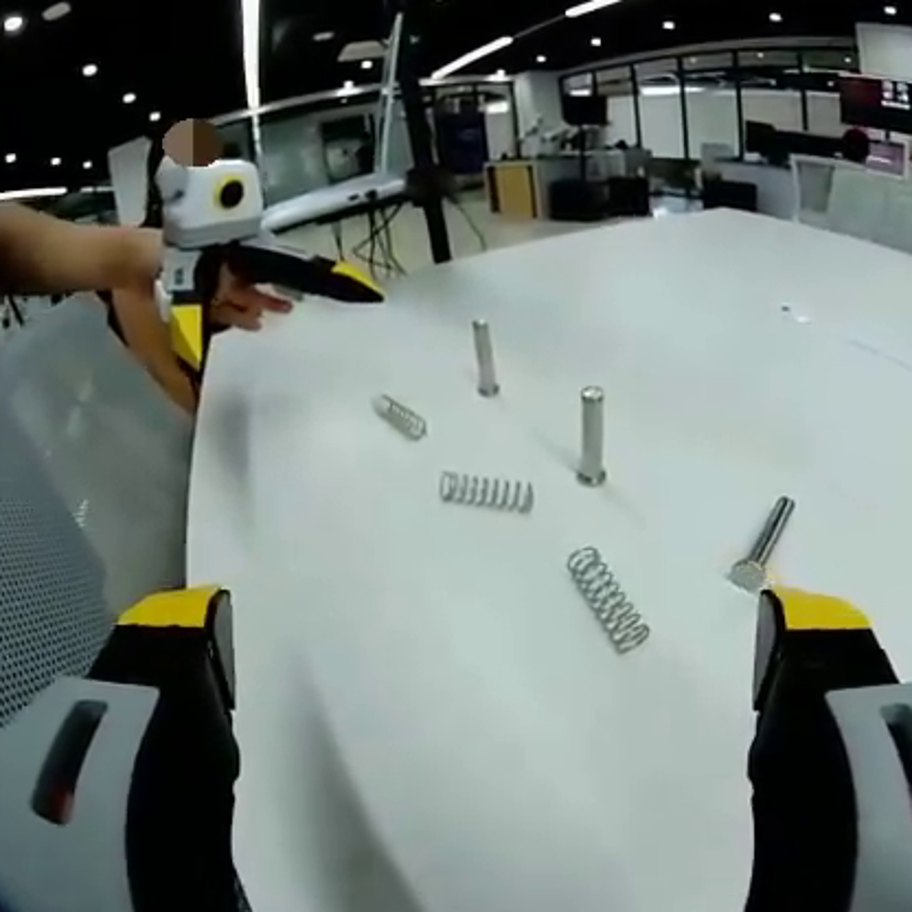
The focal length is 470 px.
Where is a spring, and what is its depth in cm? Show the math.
Position in the image: (492, 492)
Endpoints: (439, 486), (532, 498)
Span in pixels = sqrt((532 - 439)^2 + (498 - 486)^2) = 94 px
Physical span ≈ 5.4 cm
Distance from the camera = focal length * physical span / span in pixels = 470 * 5.4 / 94 = 27.0 cm
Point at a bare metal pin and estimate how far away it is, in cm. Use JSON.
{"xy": [750, 573], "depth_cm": 17.2}
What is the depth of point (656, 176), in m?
5.002
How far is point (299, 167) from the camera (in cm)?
486.5
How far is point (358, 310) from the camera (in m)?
0.603
